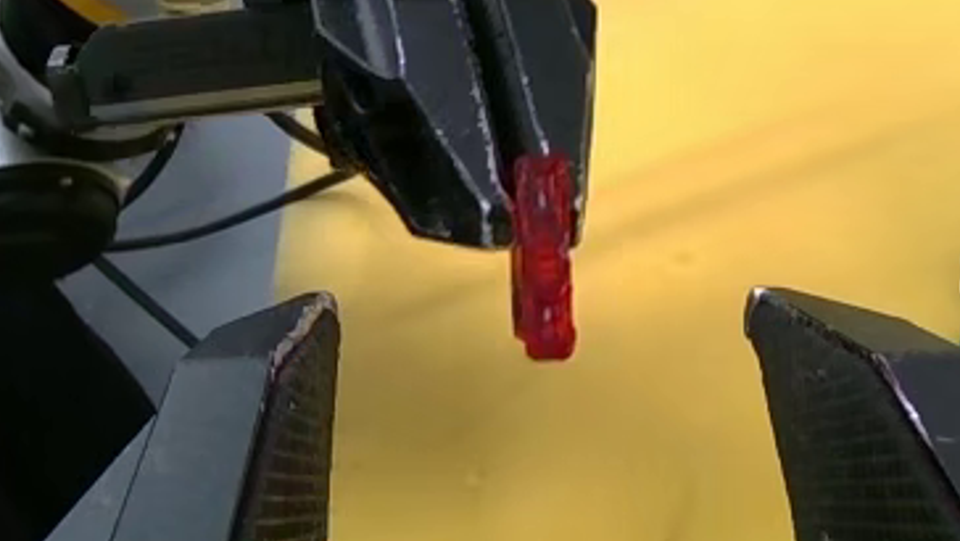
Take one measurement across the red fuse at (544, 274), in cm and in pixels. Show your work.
True span ≈ 1.9 cm
Endpoints: (542, 154), (546, 360)
Apparent span = √((546 - 542)² + (360 - 154)²) = 206 px
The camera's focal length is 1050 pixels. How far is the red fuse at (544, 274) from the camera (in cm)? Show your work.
Depth = focal length × true span / apparent span = 1050 × 1.9 / 206 = 9.7 cm
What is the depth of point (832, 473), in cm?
8.3
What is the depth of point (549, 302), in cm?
9.5
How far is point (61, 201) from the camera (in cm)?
31.5
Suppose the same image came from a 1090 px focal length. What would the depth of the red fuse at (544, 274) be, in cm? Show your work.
Depth = focal length × true span / apparent span = 1090 × 1.9 / 206 = 10.1 cm
